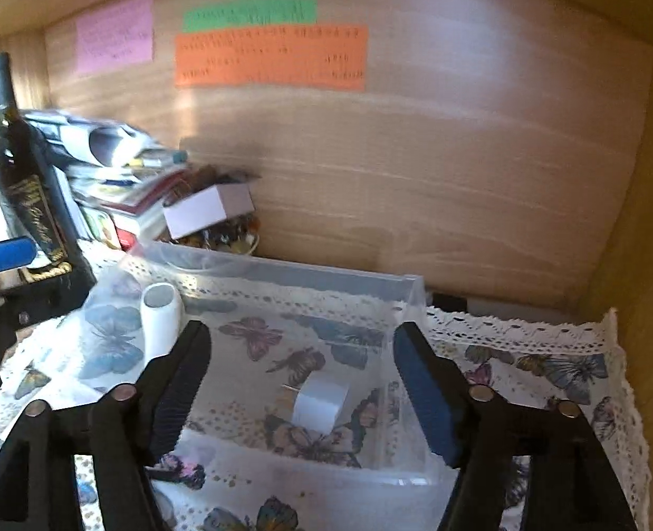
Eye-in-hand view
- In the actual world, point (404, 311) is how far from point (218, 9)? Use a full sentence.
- A string stretched from point (404, 311) to point (218, 9) would measure 0.337 metres.
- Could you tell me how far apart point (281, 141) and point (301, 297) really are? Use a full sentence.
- The Euclidean distance from point (281, 141) to point (301, 297) measures 0.157 metres.
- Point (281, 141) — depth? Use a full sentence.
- The distance between the lens and point (281, 141) is 0.310 metres.
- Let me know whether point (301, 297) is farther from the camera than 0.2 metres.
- Yes.
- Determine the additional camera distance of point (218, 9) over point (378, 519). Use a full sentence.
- Point (218, 9) sits deeper in the scene than point (378, 519), by 0.068 metres.
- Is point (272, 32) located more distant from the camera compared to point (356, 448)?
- Yes.
